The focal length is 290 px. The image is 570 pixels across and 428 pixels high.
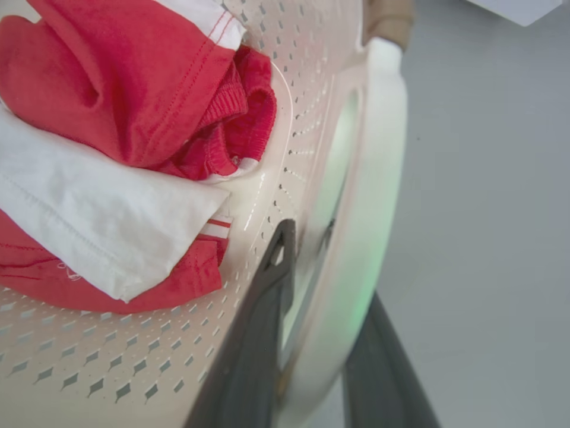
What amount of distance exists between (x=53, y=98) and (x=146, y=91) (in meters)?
0.05

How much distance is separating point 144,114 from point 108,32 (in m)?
0.05

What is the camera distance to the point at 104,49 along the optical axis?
0.564ft

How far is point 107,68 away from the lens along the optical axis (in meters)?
0.17

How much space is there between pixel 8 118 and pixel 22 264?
0.09 m

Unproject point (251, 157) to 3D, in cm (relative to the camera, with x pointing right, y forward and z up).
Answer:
(-2.5, 22.1, 4.2)

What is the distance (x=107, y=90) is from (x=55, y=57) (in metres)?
0.04

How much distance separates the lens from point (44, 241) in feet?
0.58

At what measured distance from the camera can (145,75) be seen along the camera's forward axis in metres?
0.17

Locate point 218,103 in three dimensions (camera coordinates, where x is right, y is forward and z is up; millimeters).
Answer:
(-42, 187, 70)

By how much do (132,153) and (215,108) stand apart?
5.6 cm

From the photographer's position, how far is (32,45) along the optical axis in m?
0.17

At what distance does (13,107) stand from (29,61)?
2.8 centimetres

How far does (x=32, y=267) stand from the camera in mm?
190

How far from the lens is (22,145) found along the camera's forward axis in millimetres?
166

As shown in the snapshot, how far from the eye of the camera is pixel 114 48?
0.17m

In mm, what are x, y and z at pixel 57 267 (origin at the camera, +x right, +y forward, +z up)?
(-140, 186, -33)

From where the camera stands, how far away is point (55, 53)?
0.559ft
